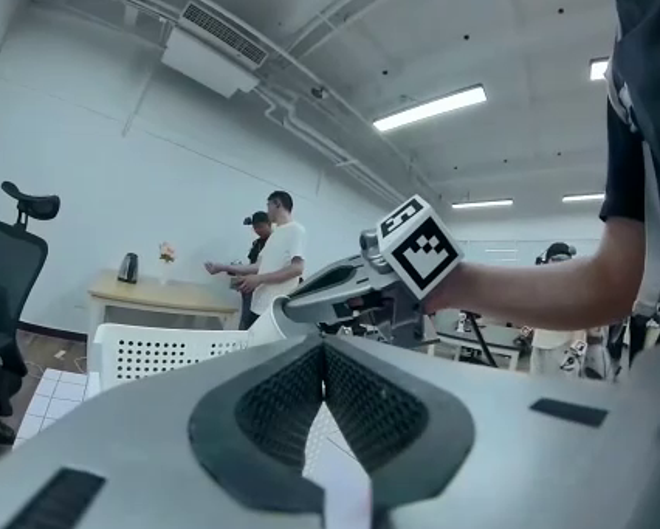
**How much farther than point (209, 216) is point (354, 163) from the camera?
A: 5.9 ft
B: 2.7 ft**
B: 2.7 ft

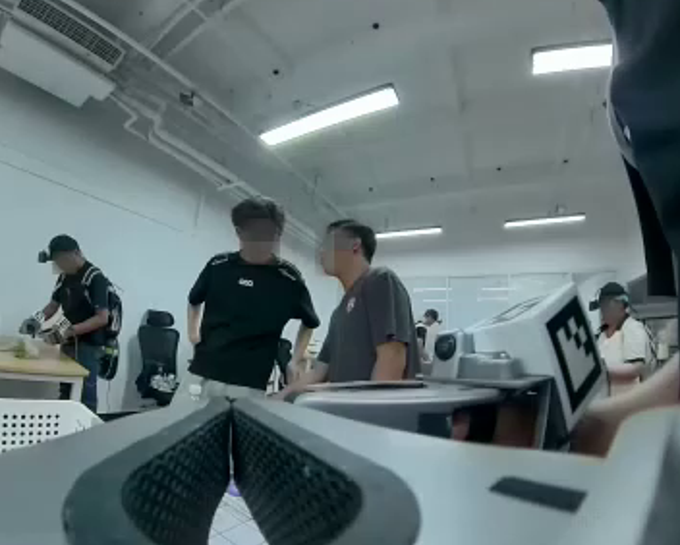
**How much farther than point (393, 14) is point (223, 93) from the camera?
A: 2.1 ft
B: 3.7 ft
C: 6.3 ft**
A: 2.1 ft

